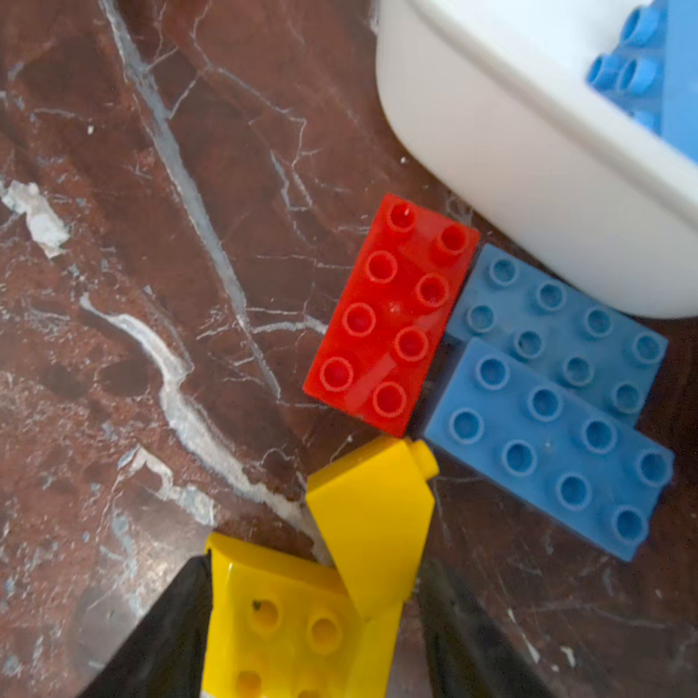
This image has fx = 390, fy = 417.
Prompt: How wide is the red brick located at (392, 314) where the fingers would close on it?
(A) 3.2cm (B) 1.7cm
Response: A

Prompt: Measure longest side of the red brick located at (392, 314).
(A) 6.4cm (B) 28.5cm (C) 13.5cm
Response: A

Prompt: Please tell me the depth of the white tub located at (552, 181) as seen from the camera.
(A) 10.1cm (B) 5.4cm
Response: A

